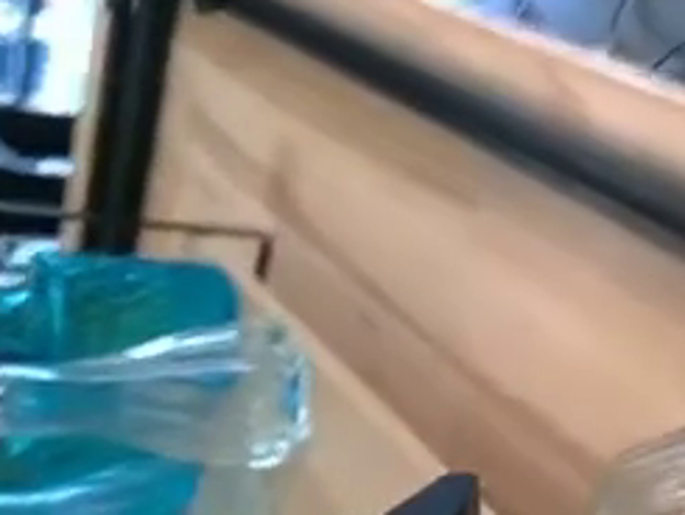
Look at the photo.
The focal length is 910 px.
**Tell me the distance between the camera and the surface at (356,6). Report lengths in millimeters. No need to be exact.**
From the lens, the surface at (356,6) is about 452 millimeters away.

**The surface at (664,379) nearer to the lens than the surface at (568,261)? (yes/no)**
yes

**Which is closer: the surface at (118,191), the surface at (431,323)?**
Weighing the surface at (118,191) against the surface at (431,323) for camera distance, the nearer is the surface at (431,323).

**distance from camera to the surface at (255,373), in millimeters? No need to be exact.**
The distance from the camera to the surface at (255,373) is 425 millimeters.

